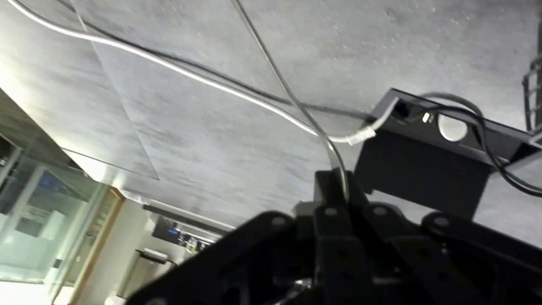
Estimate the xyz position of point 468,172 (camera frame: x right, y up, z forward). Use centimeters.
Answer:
(30.7, -3.1, 58.6)

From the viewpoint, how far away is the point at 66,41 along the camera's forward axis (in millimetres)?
619

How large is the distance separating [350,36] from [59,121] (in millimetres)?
902

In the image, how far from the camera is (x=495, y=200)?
0.641 meters

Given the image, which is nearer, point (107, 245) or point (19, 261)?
point (19, 261)

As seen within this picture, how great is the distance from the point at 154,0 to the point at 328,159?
0.409 m

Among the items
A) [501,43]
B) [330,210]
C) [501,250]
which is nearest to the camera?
[501,250]

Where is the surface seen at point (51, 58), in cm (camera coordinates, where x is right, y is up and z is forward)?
(-41.0, 17.6, 69.1)

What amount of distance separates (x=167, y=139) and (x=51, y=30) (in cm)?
34.1

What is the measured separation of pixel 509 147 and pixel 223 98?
1.387ft

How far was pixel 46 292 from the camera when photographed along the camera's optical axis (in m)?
5.097

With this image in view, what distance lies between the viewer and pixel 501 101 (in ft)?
1.405

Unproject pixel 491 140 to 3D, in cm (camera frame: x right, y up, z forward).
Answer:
(29.3, 1.6, 50.0)

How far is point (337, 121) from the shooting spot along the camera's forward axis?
576mm

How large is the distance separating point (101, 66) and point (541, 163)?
2.314 feet

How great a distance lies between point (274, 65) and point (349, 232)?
15.59 inches

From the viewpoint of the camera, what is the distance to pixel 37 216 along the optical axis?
4.906 meters

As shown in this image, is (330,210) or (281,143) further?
(281,143)

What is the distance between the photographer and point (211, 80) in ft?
1.903

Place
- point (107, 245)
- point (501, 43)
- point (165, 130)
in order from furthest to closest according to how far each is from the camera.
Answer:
point (107, 245) → point (165, 130) → point (501, 43)

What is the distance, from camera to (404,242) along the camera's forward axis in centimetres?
10.2

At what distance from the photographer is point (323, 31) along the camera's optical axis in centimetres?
41.8

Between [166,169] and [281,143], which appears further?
[166,169]
